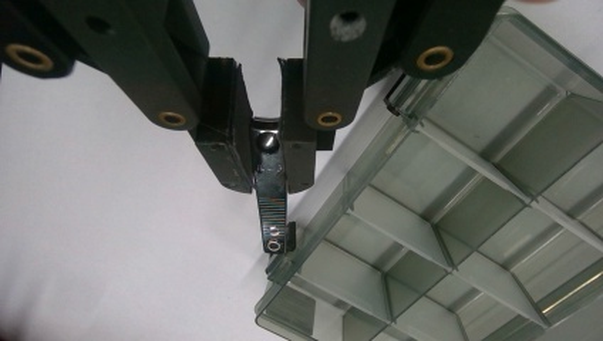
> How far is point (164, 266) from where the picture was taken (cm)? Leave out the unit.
23.0
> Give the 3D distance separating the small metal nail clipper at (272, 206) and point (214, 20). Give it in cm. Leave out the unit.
10.2
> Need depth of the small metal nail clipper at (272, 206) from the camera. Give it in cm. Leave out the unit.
12.2
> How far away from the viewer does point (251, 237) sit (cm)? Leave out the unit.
21.1
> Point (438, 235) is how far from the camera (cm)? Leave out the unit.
17.5
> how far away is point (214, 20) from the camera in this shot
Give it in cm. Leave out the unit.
15.6
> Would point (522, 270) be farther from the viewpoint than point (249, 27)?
Yes
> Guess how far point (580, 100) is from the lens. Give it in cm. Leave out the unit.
14.1
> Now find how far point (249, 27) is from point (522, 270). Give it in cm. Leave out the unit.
21.9
